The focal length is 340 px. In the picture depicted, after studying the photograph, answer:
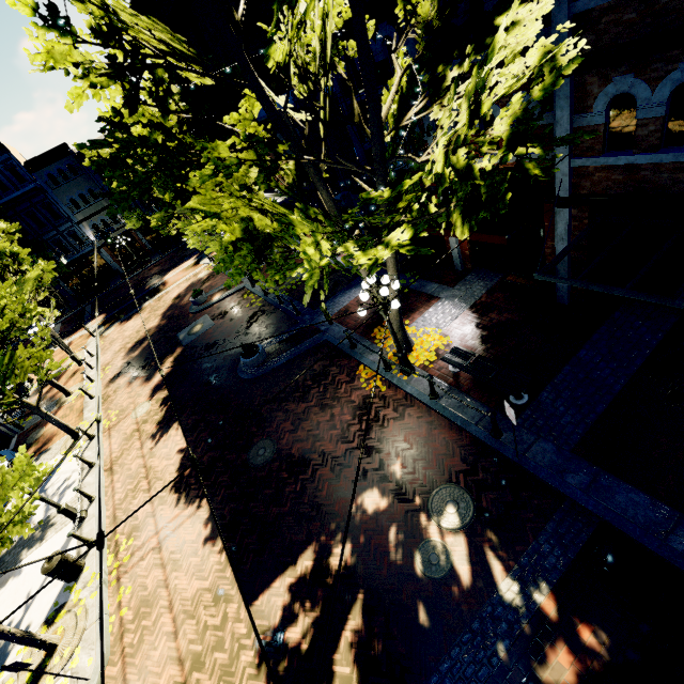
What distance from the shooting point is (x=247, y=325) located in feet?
58.5

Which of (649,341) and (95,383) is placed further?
(95,383)

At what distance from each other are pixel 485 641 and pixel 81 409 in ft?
66.1

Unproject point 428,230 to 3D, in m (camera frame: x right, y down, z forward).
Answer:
(2.78, -3.60, 11.04)

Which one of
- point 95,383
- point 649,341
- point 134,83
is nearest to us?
point 134,83

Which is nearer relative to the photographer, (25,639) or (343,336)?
(25,639)

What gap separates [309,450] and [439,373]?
15.0 ft

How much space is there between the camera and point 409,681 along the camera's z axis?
19.3 ft

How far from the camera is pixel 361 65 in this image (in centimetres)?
638

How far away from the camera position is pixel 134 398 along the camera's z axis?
1688 centimetres

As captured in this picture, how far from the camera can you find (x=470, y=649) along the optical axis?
5871 millimetres

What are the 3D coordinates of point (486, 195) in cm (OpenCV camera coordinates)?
(232, -235, 547)

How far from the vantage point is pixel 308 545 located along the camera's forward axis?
825cm

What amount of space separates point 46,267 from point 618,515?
1124 inches

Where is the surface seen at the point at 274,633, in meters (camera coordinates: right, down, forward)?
(-1.43, 6.12, 7.19)

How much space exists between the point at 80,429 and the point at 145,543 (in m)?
7.65

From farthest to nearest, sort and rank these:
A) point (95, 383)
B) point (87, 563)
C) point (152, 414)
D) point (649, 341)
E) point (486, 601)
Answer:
1. point (95, 383)
2. point (152, 414)
3. point (87, 563)
4. point (649, 341)
5. point (486, 601)

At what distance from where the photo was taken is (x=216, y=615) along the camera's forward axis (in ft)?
26.0

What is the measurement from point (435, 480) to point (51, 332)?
25936 millimetres

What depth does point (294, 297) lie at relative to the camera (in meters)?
17.8

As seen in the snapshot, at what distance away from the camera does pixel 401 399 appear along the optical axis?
1040 cm

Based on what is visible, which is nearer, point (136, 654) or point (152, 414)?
point (136, 654)

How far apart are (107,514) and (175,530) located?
351 centimetres
